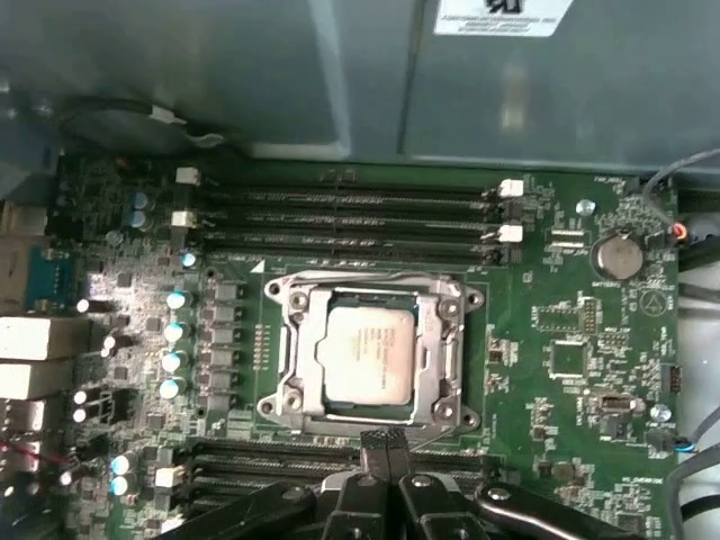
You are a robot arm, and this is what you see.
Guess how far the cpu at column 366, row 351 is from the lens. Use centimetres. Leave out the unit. 20.2
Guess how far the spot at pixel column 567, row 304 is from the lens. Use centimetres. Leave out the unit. 20.9
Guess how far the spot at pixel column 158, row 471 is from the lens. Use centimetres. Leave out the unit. 19.1
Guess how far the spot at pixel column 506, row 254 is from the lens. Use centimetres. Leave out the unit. 19.4
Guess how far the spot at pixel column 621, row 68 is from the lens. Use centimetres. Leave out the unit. 12.9
